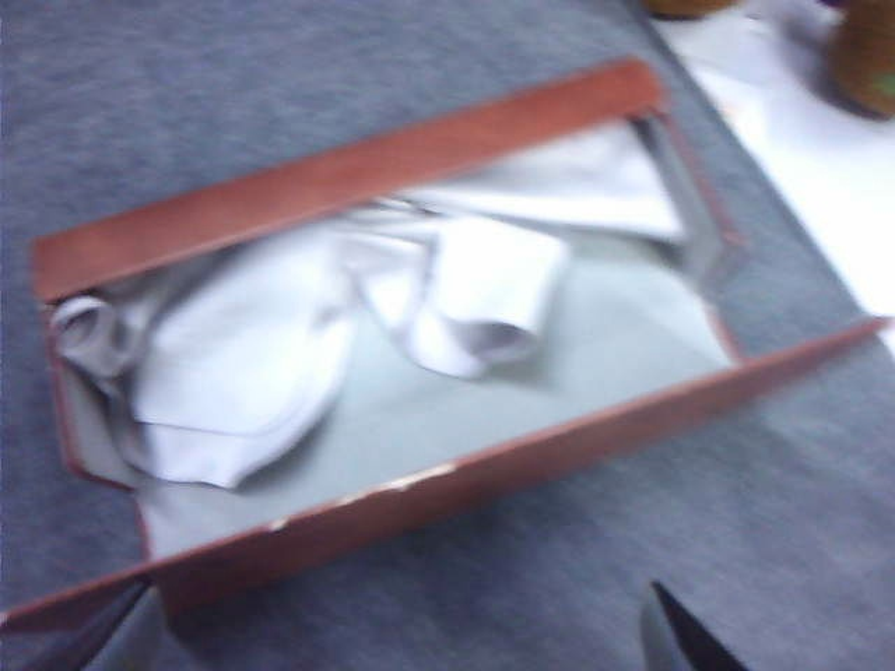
[request] How far is it from the fingertips to the case at pixel 350,160? In inches, please.
[reply] 4 inches
[request] Sighting down the gripper, is the crumpled white cloth at pixel 291,336 within 0.6 inches of that line? True or false?
[reply] False
